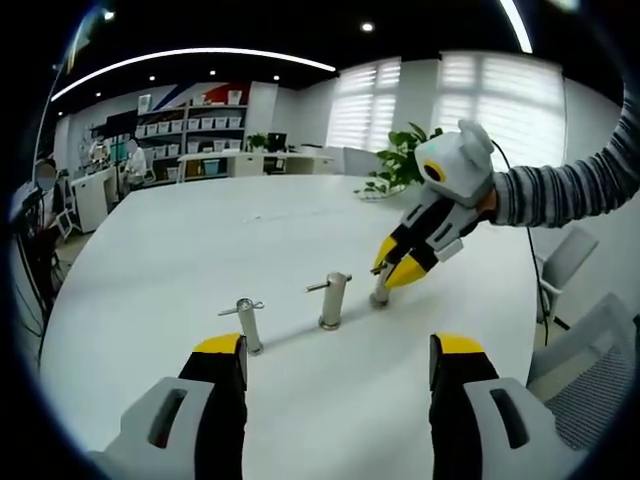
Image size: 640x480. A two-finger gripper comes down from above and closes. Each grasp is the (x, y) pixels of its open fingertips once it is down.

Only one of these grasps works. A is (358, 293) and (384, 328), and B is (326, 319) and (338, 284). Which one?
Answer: B

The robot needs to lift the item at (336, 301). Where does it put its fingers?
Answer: [[290, 304], [360, 299]]

